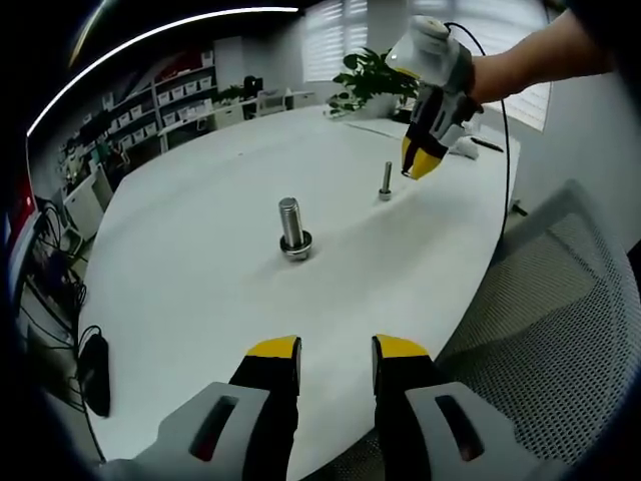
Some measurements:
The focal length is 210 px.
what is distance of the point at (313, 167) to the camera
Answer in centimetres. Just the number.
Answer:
41.4
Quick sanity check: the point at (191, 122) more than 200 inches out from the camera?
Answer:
nope
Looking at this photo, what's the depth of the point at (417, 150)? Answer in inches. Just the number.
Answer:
9.1
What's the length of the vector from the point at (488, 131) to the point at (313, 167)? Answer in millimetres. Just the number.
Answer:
1413
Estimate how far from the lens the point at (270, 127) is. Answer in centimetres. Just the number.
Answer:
72.4
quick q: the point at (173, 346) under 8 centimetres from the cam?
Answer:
nope
